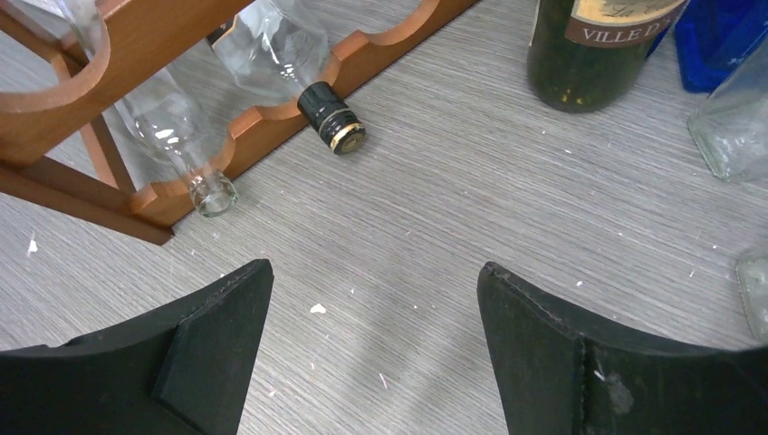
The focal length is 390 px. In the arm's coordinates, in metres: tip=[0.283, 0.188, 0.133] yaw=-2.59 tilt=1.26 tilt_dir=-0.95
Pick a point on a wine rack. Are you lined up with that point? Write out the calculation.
Wine rack: at (43, 115)
Spot straight below the gripper: (412, 314)
Error right in the image ≈ -0.168 m
Error up in the image ≈ 0.086 m
Image right, in the arm's axes = (cos(yaw), sin(yaw)) = (cos(-2.59), sin(-2.59)) = (-0.852, -0.524)
Image up, in the arm's axes = (-sin(yaw), cos(yaw)) = (0.524, -0.852)
Move = error right * image right + error up * image up = -0.168 * (-0.852, -0.524) + 0.086 * (0.524, -0.852) = (0.188, 0.015) m
New position = tip + move = (0.283, 0.188) + (0.188, 0.015) = (0.471, 0.203) m
Distance to move = sqrt(0.188^2 + 0.015^2) = 0.189 m
Lined up (within 0.02 m)? 0.189 >= 0.02, so no
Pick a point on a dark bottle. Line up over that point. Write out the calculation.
Dark bottle: at (596, 35)
Spot straight below the gripper: (412, 314)
Error right in the image ≈ 0.113 m
Error up in the image ≈ 0.129 m
Image right, in the arm's axes = (cos(yaw), sin(yaw)) = (cos(-2.59), sin(-2.59)) = (-0.852, -0.524)
Image up, in the arm's axes = (-sin(yaw), cos(yaw)) = (0.524, -0.852)
Move = error right * image right + error up * image up = 0.113 * (-0.852, -0.524) + 0.129 * (0.524, -0.852) = (-0.029, -0.169) m
New position = tip + move = (0.283, 0.188) + (-0.029, -0.169) = (0.254, 0.019) m
Distance to move = sqrt((-0.029)^2 + (-0.169)^2) = 0.171 m
Already lined up (within 0.02 m)? 0.171 >= 0.02, so no
